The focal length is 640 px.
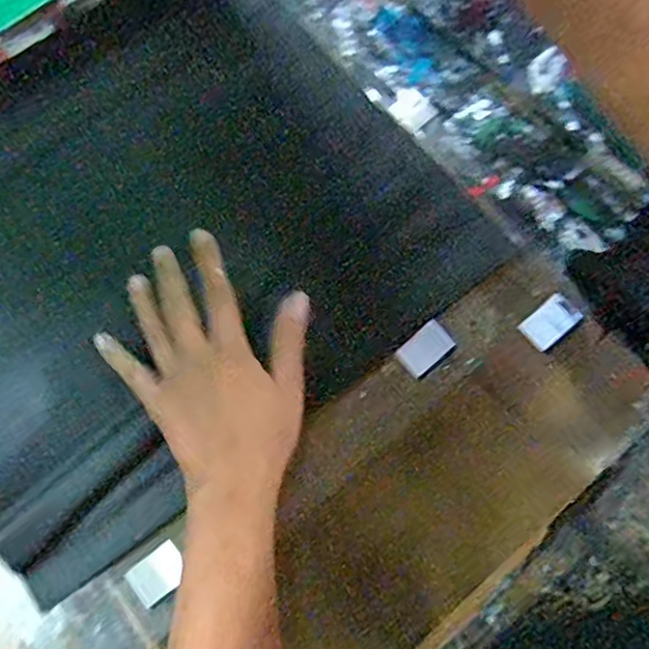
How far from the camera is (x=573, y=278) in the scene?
0.506m

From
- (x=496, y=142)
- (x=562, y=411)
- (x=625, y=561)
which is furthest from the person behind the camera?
(x=496, y=142)

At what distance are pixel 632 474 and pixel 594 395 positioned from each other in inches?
2.43

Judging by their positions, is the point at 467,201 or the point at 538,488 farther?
the point at 467,201

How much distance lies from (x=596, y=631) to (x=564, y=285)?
0.248m

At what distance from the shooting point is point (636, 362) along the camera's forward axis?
485 mm

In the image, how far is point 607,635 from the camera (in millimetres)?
411

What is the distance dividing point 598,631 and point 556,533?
0.067m

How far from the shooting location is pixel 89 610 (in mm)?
449

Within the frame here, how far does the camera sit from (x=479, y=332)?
50.6 centimetres

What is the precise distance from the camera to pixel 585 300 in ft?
1.641

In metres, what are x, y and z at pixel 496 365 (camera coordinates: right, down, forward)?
(0.135, 0.032, 0.501)

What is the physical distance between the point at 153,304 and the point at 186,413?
8.9cm

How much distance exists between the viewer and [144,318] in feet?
1.488

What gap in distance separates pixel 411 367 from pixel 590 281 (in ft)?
0.526

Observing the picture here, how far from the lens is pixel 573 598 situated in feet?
1.416

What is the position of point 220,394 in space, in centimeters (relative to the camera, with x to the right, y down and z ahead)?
(-6.9, 4.6, 42.0)

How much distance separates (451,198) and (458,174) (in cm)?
2.2

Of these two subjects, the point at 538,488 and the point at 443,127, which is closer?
the point at 538,488

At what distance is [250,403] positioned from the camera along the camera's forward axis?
1.377 feet

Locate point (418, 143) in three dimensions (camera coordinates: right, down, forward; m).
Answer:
(0.081, -0.157, 0.550)

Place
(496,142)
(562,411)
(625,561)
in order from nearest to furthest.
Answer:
1. (625,561)
2. (562,411)
3. (496,142)

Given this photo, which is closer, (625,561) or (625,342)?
(625,561)
